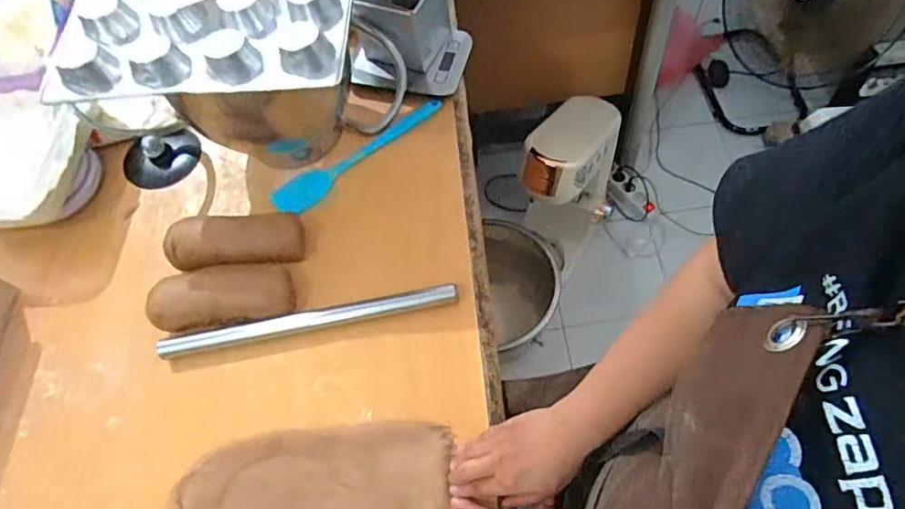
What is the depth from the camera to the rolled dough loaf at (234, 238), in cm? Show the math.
Edges: (163, 245), (306, 235)
True size parallel to the image plane ≈ 17.8 cm
Size in the image = √((306 − 163)² + (245 − 235)²) = 143 px
Focal length ≈ 560 px
Depth = focal length × true size / size in the image = 560 × 17.8 / 143 = 69.7 cm
